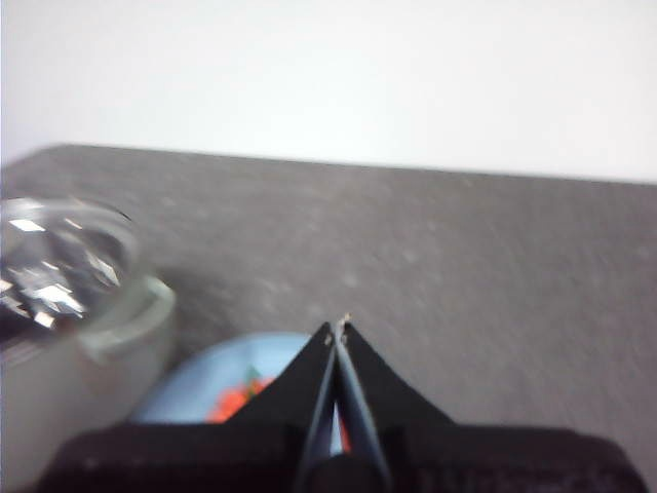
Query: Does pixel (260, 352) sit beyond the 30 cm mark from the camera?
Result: yes
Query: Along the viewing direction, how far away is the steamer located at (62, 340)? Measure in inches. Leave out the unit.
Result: 11.9
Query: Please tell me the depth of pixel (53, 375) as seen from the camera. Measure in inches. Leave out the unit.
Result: 12.0
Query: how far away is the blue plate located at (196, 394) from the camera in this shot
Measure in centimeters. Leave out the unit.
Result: 40.6
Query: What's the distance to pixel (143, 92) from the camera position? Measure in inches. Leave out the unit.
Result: 34.9
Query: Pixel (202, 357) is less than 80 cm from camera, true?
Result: yes
